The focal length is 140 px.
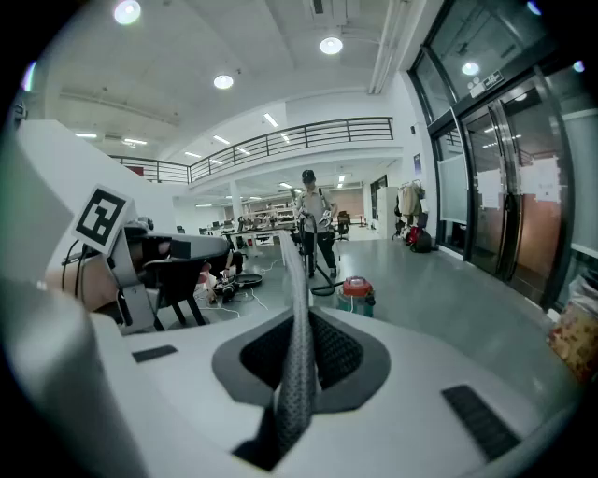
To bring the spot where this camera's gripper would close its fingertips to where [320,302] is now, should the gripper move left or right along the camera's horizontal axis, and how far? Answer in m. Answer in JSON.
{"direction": "right", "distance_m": 0.187}

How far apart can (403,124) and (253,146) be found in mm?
4855

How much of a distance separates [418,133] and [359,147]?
162.6 cm

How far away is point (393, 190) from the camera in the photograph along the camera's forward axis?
397.9cm

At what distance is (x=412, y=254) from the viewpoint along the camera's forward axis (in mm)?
2546

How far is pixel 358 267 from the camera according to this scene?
7.780 feet

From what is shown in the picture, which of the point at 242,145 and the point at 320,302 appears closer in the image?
the point at 320,302

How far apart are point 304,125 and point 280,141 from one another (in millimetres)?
942

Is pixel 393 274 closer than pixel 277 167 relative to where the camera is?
Yes

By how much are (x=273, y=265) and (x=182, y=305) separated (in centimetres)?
182.6

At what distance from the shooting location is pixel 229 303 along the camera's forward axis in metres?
1.625

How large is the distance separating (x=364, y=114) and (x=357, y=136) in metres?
0.906

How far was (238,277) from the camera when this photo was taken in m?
2.201

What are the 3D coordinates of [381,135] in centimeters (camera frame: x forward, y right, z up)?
(352.6, 241.1, 321.0)

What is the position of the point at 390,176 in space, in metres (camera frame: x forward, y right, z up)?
(4.572, 3.193, 2.283)

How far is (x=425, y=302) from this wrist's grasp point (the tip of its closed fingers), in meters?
1.838

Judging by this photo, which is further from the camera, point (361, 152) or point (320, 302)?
point (361, 152)

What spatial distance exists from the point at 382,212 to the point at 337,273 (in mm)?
3548

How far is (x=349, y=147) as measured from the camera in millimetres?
3530

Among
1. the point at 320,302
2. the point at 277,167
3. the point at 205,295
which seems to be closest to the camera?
the point at 320,302

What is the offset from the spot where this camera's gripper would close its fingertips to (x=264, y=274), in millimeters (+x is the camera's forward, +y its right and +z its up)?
(2439, -751, -638)

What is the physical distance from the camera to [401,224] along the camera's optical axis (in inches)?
138.42

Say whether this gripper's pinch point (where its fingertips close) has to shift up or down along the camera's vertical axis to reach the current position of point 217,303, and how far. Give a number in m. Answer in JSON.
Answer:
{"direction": "down", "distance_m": 0.852}

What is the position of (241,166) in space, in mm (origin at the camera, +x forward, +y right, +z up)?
(4310, -2197, 2455)

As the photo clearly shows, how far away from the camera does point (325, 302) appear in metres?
1.495

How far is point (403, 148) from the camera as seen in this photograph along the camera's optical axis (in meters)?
3.139

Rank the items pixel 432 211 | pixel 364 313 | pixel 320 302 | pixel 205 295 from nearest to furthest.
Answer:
pixel 364 313, pixel 320 302, pixel 205 295, pixel 432 211
